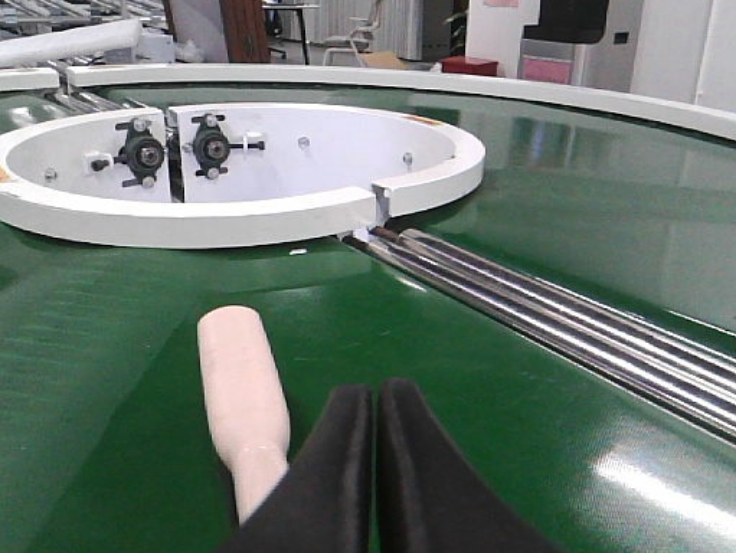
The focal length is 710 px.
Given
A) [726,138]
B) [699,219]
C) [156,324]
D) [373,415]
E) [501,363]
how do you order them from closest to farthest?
[373,415] < [501,363] < [156,324] < [699,219] < [726,138]

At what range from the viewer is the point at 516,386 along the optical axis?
1.546 feet

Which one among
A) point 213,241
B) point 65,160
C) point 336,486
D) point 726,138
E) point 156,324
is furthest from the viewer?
point 726,138

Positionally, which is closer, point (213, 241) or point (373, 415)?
point (373, 415)

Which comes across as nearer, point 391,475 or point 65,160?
point 391,475

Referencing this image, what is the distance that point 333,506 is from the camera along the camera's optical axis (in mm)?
79

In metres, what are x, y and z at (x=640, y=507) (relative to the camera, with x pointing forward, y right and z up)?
(0.369, 0.139, -0.118)

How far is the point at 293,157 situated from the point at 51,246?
0.579 metres

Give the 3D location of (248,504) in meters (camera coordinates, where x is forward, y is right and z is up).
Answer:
(0.273, -0.045, -0.087)

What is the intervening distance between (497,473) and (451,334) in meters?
0.157

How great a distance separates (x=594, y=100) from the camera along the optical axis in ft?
4.714

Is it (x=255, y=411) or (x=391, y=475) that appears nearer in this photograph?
(x=391, y=475)

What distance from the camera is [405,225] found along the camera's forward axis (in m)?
0.766

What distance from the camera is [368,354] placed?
503mm

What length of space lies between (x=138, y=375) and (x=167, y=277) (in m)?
0.157

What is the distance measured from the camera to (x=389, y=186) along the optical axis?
74.7cm

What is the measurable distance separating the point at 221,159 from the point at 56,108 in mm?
379

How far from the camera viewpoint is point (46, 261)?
63.9 cm

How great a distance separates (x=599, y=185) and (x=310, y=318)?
0.534m

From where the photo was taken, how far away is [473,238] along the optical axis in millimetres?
735

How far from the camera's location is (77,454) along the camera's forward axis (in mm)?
395

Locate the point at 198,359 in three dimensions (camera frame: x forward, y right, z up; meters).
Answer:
(0.491, -0.117, -0.057)

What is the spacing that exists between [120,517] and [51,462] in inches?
2.49
